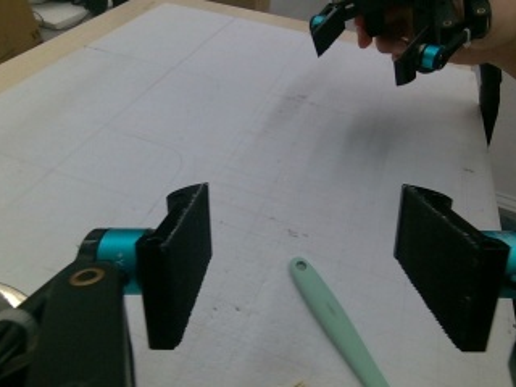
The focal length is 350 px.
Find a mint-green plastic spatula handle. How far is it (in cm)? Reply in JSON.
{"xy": [331, 316], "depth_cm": 22.3}
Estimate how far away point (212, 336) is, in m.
0.214
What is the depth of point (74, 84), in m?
0.392
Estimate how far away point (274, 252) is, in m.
0.261
